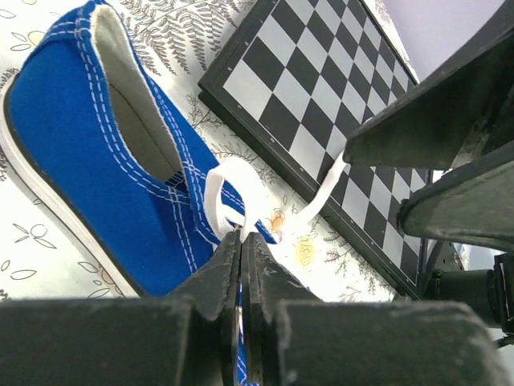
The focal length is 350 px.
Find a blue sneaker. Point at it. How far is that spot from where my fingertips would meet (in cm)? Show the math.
Where the fingertips would meet: pixel (245, 240), depth ~ 14.9 cm
Blue sneaker: pixel (108, 153), depth ~ 13.8 cm
Forward = object depth - fingertip depth = 13.8 - 14.9 = -1.1 cm
Right of the fingertips ~ -5.5 cm
Down from the fingertips ~ -3.6 cm
Straight-line distance = sqrt(forward**2 + right**2 + down**2) = sqrt((-1.1)**2 + (-5.5)**2 + (-3.6)**2) = 6.7 cm
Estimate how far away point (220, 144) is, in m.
0.26
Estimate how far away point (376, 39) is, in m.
0.44
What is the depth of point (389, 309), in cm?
3.3
